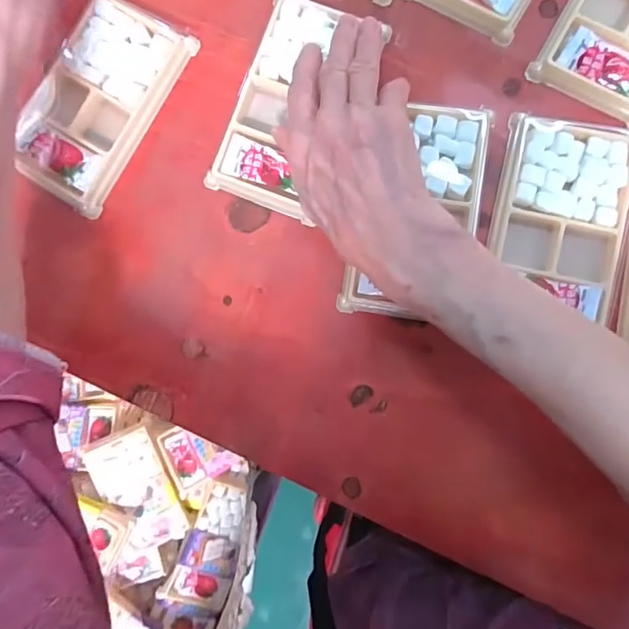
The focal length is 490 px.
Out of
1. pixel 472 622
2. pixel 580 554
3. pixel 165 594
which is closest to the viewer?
pixel 580 554

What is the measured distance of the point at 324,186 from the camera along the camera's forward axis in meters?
0.26

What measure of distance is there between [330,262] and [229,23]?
0.580 ft

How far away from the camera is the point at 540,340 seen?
0.710 ft

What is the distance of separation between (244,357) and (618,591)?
0.869 feet

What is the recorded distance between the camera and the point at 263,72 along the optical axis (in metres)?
0.30

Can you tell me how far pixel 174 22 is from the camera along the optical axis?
12.53 inches

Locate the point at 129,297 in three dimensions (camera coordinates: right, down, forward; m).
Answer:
(-0.121, -0.013, 0.332)

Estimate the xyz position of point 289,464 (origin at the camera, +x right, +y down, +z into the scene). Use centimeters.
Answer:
(-1.5, 9.2, 32.2)

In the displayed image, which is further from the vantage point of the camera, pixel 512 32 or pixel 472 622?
pixel 472 622

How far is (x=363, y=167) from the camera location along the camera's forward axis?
0.25 m

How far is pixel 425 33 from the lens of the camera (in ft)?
0.97

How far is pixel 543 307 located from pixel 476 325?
0.03 metres

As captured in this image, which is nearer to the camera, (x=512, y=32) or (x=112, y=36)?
(x=512, y=32)

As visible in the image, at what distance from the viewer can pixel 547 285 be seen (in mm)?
284

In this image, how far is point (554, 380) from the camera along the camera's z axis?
8.44 inches

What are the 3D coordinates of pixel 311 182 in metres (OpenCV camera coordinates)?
(-0.001, -0.073, 0.264)

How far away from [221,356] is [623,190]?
0.881ft

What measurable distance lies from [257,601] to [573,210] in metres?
1.02

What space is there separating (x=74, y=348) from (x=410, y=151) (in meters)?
0.25

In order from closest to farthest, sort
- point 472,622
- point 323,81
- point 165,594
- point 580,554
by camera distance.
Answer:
point 323,81, point 580,554, point 472,622, point 165,594

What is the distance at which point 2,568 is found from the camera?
0.22 m

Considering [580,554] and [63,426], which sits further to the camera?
[63,426]
